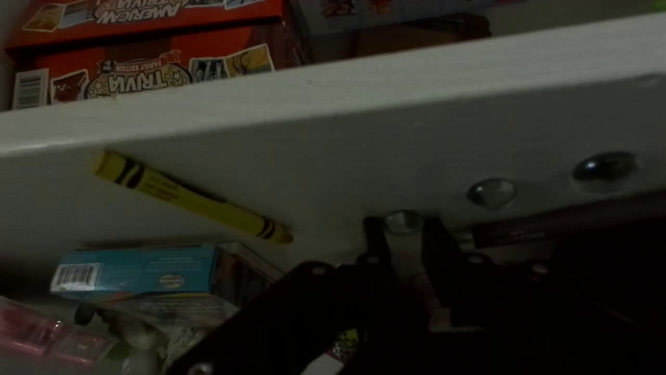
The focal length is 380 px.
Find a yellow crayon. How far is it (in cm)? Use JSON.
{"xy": [118, 170], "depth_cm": 12.5}
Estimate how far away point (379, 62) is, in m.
0.114
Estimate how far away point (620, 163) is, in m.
0.121
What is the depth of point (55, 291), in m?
0.186
